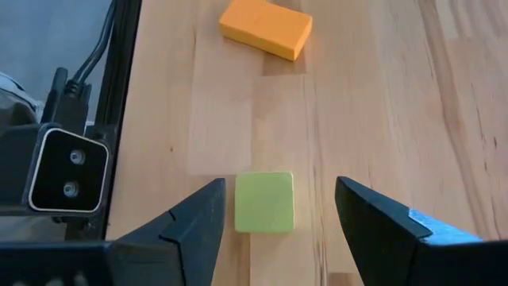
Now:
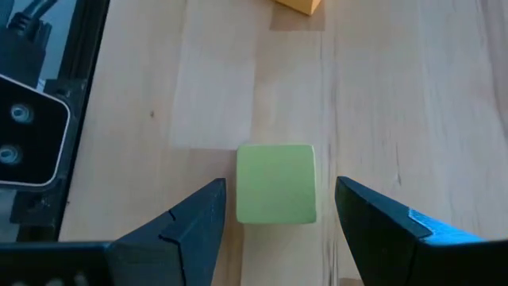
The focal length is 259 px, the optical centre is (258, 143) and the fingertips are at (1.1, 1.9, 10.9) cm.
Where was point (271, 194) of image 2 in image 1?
[265, 208]
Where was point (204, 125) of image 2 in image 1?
[213, 156]
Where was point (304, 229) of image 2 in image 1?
[297, 235]
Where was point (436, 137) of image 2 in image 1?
[400, 157]
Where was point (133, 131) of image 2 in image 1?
[157, 163]
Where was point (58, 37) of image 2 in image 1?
[95, 93]
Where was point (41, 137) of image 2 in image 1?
[90, 174]
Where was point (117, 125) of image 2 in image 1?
[144, 160]
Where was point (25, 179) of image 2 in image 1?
[80, 208]
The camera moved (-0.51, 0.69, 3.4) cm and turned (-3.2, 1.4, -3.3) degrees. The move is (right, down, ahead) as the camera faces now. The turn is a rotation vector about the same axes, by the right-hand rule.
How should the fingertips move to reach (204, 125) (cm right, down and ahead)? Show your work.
Same point in image 1: (213, 156)
Lens distortion: small
With the camera's turn undone = (213, 156) rotated by (3.2, -1.4, 3.3) degrees = (206, 139)
Shift in y = 139 - 125 = 14 px
Pixels from centre = 139 - 143 = -4 px
Depth = (focal length * move down - pixels from centre * move ahead) / shift = (259 * 0.69 - (-4) * 3.4) / 14 = (178.71 - (-13.6)) / 14 = 192.31 / 14 = 13.7 cm
Right of the camera = (x - centre x) * depth / focal length = (204 - 258) * 13.7 / 259 = -2.9 cm
Down from the camera = (y - centre y) * depth / focal length = (125 - 143) * 13.7 / 259 = -1.0 cm
Offset = (right, down, depth) - fingertips = (-2.9, -1.0, 13.7) - (1.1, 1.9, 10.9) = (-4.0, -2.9, 2.8) cm
Between the fingers? no
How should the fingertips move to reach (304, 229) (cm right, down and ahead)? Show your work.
Same point in image 1: (297, 235)
Lens distortion: small
With the camera's turn undone = (297, 235) rotated by (3.2, -1.4, 3.3) degrees = (285, 221)
Shift in x = 285 - 304 = -19 px
Pixels from centre = 285 - 258 = 27 px
Depth = (focal length * move right - pixels from centre * move ahead) / shift = (259 * (-0.51) - 27 * 3.4) / (-19) = (-132.09 - 91.8) / (-19) = -223.89 / (-19) = 11.8 cm
Right of the camera = (x - centre x) * depth / focal length = (304 - 258) * 11.8 / 259 = 2.1 cm
Down from the camera = (y - centre y) * depth / focal length = (229 - 143) * 11.8 / 259 = 3.9 cm
Offset = (right, down, depth) - fingertips = (2.1, 3.9, 11.8) - (1.1, 1.9, 10.9) = (1.0, 2.0, 0.9) cm
Between the fingers? no
